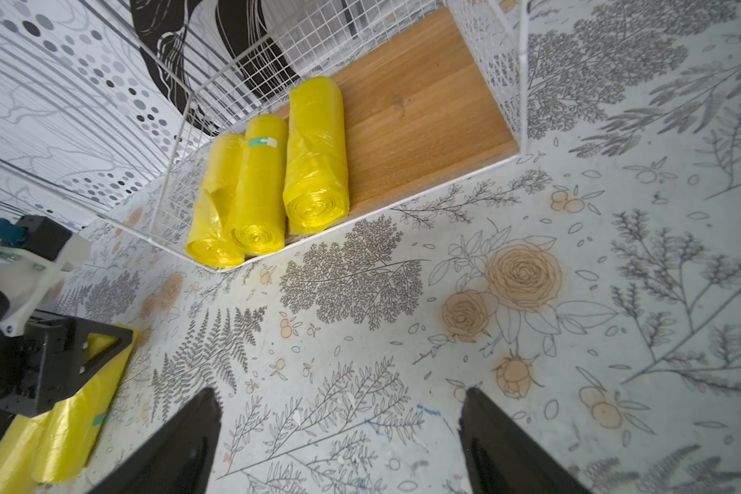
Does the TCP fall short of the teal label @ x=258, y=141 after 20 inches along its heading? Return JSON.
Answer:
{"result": false}
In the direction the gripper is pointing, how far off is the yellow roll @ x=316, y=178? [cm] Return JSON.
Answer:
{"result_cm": 15.1}
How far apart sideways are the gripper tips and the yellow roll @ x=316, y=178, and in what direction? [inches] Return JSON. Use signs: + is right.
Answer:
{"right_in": -0.8}
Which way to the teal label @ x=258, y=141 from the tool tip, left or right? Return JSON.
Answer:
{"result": "left"}
